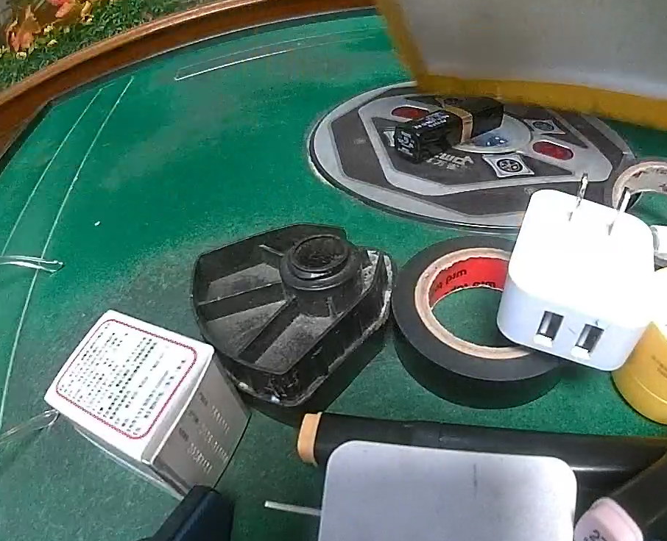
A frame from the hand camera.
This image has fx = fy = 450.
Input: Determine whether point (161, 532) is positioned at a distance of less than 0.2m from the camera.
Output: Yes
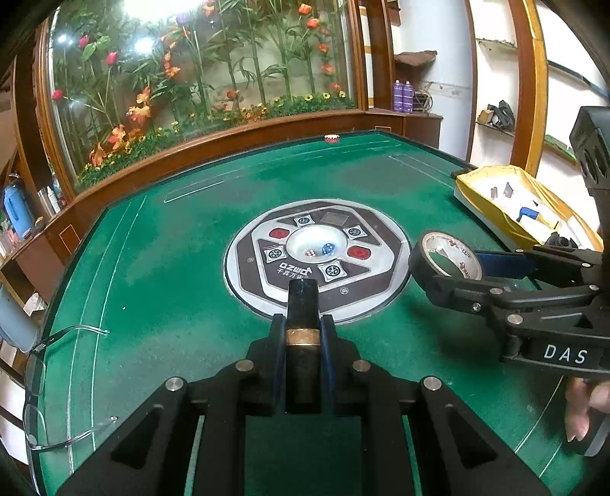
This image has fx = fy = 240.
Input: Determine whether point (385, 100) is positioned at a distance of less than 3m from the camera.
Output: Yes
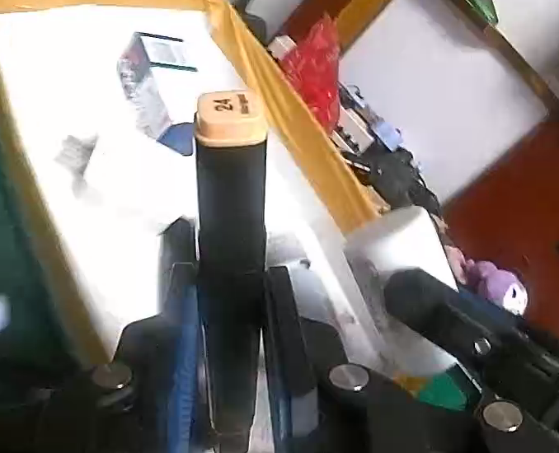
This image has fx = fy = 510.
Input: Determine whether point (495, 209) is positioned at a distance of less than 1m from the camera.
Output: No
